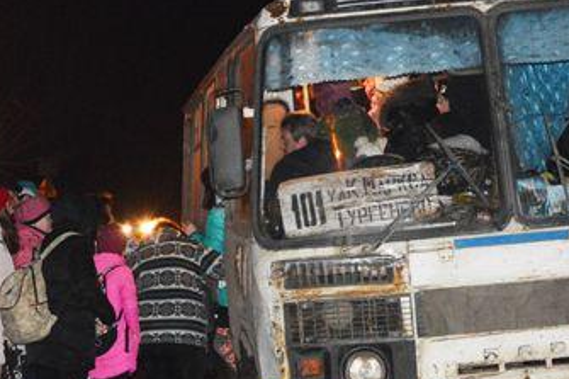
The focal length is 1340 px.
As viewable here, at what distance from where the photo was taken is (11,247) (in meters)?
9.35

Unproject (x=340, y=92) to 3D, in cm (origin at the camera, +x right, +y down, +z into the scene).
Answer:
(31, -54, 759)

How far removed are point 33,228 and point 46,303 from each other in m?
0.66

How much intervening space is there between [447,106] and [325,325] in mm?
1387

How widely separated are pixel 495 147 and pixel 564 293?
2.70 ft

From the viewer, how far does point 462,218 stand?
686 centimetres

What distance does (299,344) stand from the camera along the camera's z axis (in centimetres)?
669

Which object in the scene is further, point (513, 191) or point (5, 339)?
point (5, 339)

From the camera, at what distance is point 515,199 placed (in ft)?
22.7

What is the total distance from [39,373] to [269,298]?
2.22 meters

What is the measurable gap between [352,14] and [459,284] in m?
1.53

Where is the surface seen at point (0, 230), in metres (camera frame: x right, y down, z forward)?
(-1.86, 0.27, 8.67)

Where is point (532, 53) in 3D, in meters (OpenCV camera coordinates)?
(1.29, -0.71, 7.13)

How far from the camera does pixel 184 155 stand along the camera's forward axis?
14859 mm

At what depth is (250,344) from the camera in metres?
7.46

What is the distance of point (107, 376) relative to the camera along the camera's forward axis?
862 centimetres

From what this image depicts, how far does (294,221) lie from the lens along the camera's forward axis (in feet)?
22.7

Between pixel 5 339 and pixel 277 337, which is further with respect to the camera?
pixel 5 339

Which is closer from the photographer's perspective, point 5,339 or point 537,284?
point 537,284

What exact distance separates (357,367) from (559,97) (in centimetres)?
186

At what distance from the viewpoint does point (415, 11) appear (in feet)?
23.4
